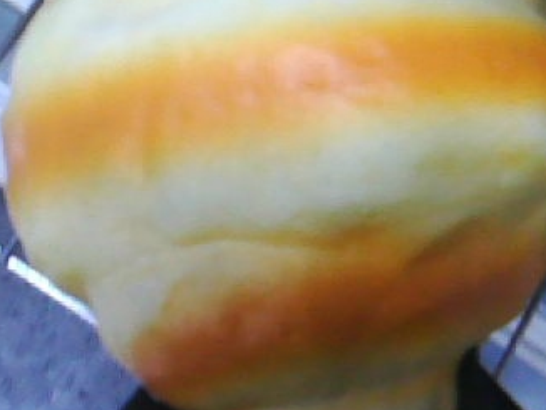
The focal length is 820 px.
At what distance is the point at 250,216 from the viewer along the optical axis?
0.071m

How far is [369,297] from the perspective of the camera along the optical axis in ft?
0.241

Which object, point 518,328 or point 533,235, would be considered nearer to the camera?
point 533,235

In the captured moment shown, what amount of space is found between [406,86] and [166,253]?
26 mm

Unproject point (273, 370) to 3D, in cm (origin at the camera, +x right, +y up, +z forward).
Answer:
(0.0, -1.5, 7.6)

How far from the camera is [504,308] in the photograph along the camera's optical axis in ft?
0.276

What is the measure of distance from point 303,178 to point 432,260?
15 mm

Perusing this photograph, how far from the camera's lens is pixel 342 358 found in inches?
2.99

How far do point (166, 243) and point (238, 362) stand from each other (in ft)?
0.042

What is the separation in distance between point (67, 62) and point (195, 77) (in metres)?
0.015

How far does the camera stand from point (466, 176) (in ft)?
0.236

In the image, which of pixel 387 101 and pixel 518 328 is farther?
pixel 518 328

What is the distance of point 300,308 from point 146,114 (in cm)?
2.2

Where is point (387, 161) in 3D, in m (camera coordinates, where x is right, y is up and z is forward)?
(0.010, 0.004, 0.069)

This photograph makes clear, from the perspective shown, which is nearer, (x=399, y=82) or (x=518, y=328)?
(x=399, y=82)

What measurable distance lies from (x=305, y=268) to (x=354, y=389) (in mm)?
16

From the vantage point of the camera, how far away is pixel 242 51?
0.070 meters

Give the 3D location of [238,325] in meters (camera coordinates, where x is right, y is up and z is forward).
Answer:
(-0.003, -0.011, 0.074)

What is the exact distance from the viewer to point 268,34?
0.070 meters

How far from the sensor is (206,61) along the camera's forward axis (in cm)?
7.1

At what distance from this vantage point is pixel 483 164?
7.2 centimetres
